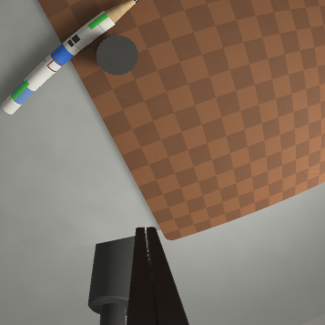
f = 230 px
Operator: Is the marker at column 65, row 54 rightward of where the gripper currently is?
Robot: No
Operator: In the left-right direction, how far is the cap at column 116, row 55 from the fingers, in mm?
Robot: About 13 mm to the left.
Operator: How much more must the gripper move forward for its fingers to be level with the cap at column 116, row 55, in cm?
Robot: Something like 9.5 cm.
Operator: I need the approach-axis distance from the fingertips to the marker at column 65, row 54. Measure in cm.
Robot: Around 10.9 cm to go.
